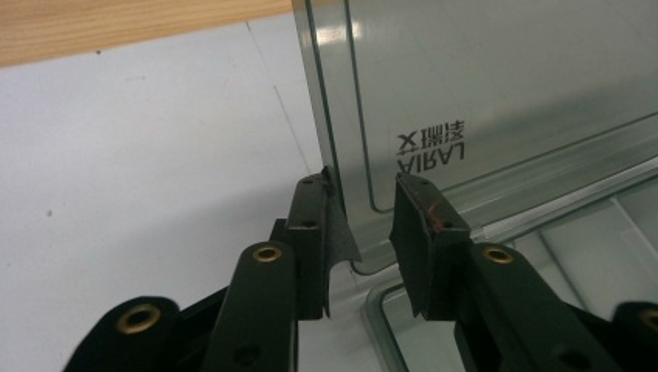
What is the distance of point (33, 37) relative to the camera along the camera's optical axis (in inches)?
7.84

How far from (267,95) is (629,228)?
0.636ft

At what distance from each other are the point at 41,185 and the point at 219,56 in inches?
4.05

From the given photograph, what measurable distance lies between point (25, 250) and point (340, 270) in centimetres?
12.7

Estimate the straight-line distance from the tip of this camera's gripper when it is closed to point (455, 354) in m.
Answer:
0.076

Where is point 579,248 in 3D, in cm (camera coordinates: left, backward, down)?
(-11.8, -15.8, 2.9)

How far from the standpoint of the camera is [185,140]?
161 mm

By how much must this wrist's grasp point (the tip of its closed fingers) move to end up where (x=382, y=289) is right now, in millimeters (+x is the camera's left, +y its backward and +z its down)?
(-13, -27, 36)

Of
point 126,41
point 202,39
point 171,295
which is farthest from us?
point 126,41

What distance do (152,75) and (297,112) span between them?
77mm

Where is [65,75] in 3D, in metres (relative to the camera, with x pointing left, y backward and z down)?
(0.132, -0.168, -0.056)

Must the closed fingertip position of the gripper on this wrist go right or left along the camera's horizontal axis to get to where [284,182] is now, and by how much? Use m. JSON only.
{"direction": "left", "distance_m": 0.030}

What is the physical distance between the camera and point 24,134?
153 mm

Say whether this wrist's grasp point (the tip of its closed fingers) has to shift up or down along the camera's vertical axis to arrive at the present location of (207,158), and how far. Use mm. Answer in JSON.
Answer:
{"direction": "up", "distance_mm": 20}

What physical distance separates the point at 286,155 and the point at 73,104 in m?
0.106

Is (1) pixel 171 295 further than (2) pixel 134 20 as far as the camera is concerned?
No

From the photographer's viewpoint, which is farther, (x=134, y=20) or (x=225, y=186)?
(x=134, y=20)

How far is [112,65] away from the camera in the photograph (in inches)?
6.80

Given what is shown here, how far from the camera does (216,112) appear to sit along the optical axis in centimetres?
16.8

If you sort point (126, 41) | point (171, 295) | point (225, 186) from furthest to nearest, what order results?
point (126, 41)
point (225, 186)
point (171, 295)

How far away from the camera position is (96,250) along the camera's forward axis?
0.450 feet

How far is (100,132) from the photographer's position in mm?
158

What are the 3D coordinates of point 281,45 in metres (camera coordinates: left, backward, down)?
(0.027, -0.189, -0.079)

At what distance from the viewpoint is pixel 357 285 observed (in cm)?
14.1

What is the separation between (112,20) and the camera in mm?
210

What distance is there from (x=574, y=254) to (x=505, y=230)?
0.036m
